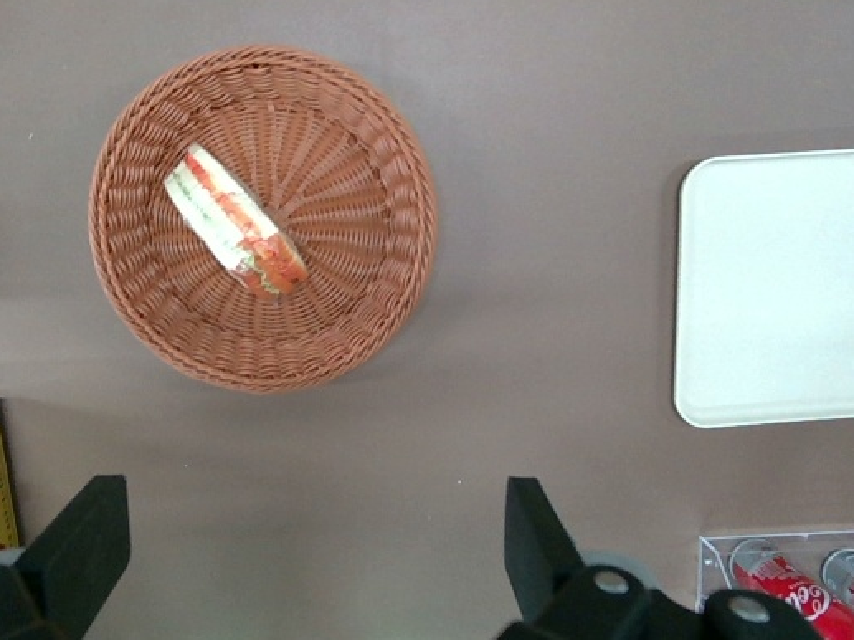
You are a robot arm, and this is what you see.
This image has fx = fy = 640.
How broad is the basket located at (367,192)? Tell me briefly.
Close to 0.294 m.
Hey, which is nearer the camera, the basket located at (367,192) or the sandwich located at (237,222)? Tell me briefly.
That would be the sandwich.
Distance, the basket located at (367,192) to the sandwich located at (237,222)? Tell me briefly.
Looks like 0.143 m.
